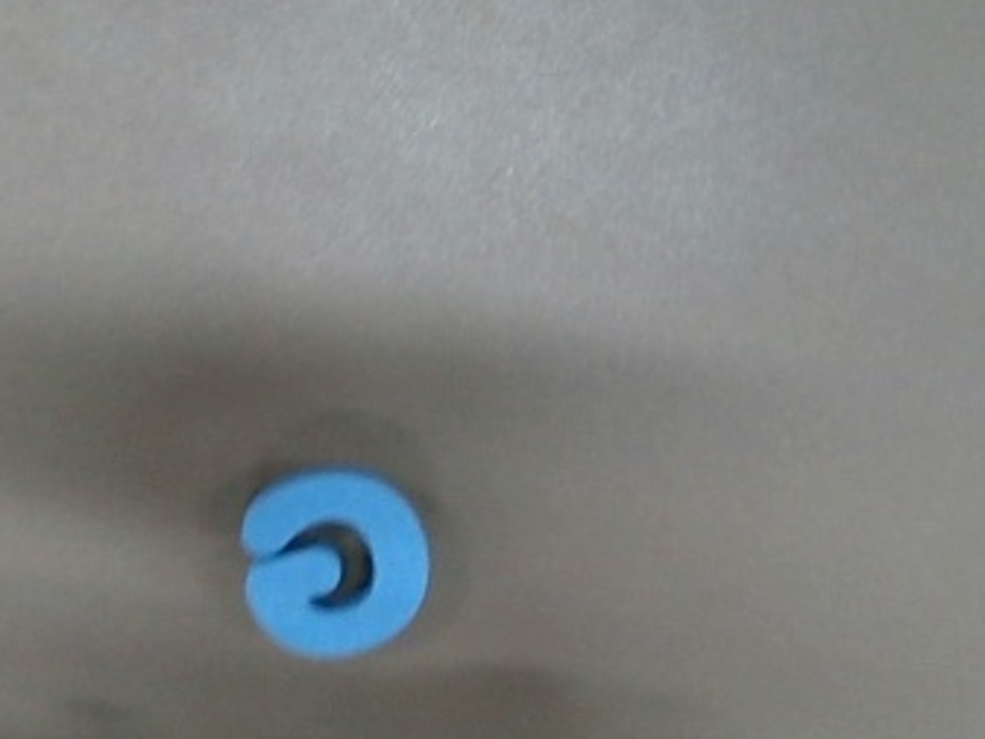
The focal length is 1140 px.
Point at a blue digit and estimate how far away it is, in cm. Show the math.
Location: (300, 602)
Opposite edges: (328, 469), (346, 656)
Size in the image = sqrt((346 - 328)^2 + (656 - 469)^2) = 188 px
Real size ≈ 3.4 cm
Depth = focal length * real size / size in the image = 1140 * 3.4 / 188 = 20.6 cm
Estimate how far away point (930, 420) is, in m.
0.21
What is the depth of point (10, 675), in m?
0.21
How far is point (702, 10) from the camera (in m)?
0.20
